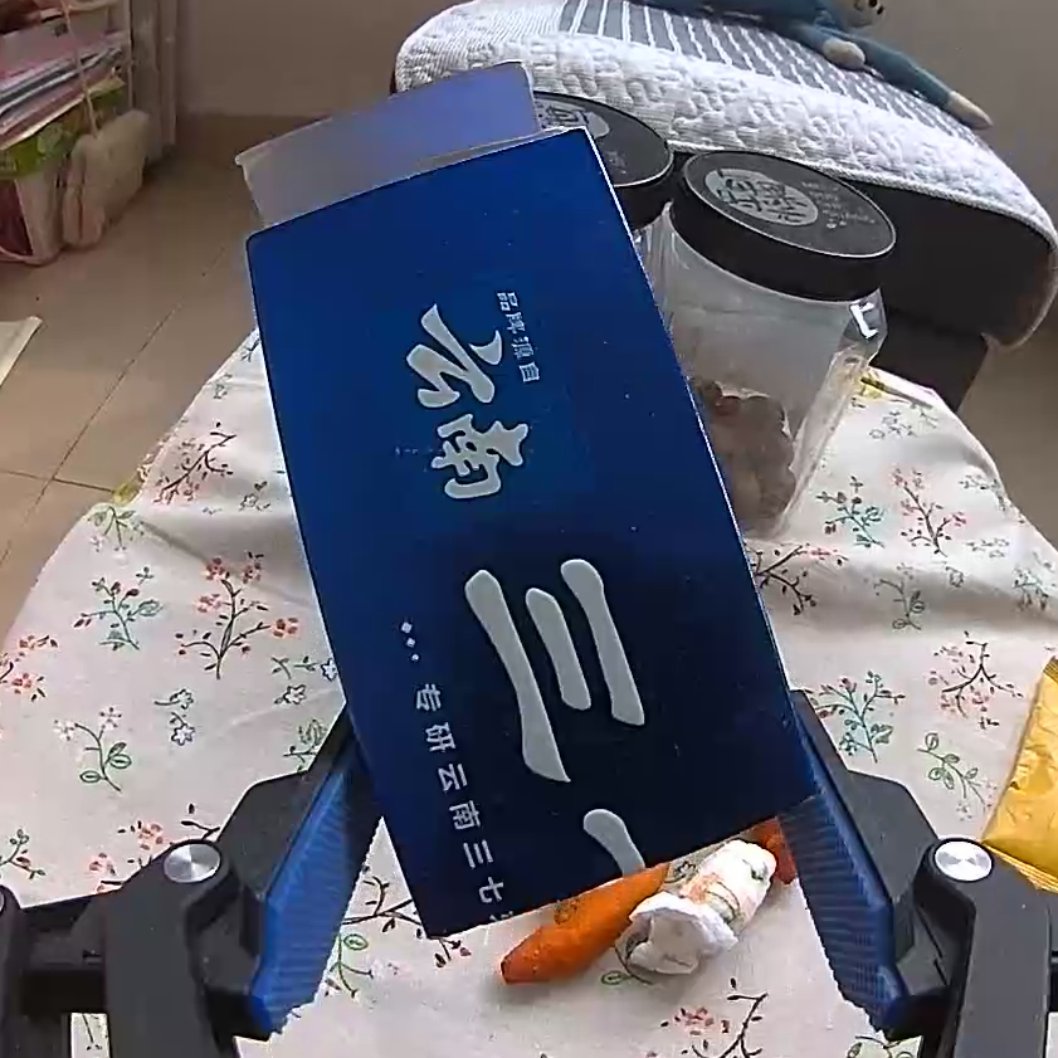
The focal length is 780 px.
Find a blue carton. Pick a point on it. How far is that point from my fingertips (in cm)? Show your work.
Where the fingertips would meet: pixel (576, 722), depth: about 13.1 cm
Blue carton: pixel (547, 632), depth: about 9.5 cm
Forward = object depth - fingertip depth = 9.5 - 13.1 = -3.6 cm
Right of the fingertips: about -0.3 cm
Down from the fingertips: about -2.1 cm
Straight-line distance = sqrt(forward^2 + right^2 + down^2) = sqrt((-3.6)^2 + (-0.3)^2 + (-2.1)^2) = 4.2 cm
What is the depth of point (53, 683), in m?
0.255
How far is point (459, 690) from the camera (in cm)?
9.4
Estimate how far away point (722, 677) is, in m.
0.094
